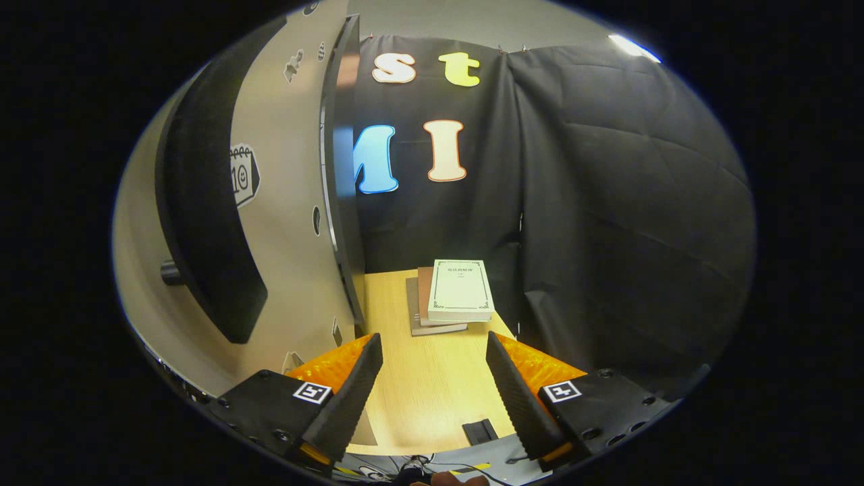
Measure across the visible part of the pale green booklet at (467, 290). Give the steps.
Real span: about 16.4 cm
Opposite edges: (430, 289), (490, 291)
Span in pixels = sqrt((490 - 430)^2 + (291 - 289)^2) = 60 px
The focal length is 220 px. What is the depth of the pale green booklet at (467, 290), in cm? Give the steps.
Depth = focal length * real span / span in pixels = 220 * 16.4 / 60 = 60.1 cm
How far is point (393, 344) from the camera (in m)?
0.53
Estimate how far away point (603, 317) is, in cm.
60.3
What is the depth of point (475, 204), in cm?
91.5
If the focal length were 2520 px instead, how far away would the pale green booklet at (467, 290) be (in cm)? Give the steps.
Depth = focal length * real span / span in pixels = 2520 * 16.4 / 60 = 688.8 cm
